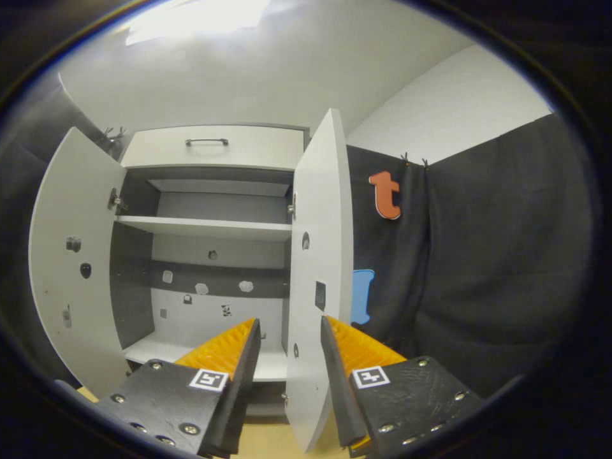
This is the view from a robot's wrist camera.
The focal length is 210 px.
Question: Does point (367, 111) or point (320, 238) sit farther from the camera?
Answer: point (367, 111)

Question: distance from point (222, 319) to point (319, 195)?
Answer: approx. 61.1 centimetres

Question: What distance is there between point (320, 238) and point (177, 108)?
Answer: approx. 218.3 centimetres

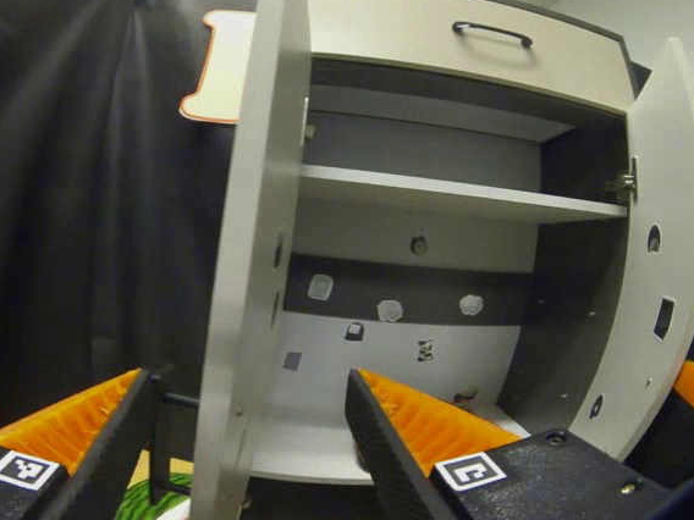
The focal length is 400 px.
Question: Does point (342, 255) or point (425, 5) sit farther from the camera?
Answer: point (342, 255)

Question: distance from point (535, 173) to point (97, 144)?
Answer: approx. 90.4 centimetres

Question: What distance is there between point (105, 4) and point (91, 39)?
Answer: approx. 11.7 centimetres

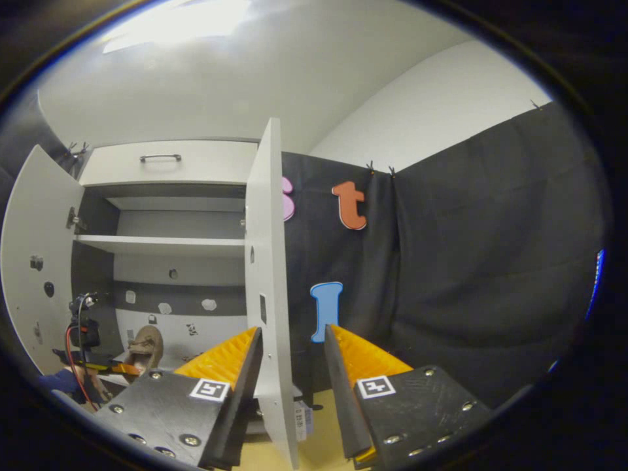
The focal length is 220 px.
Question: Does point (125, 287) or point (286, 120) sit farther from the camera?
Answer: point (286, 120)

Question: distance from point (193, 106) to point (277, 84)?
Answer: approx. 78.9 centimetres

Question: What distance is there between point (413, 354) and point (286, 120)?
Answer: approx. 237.0 centimetres

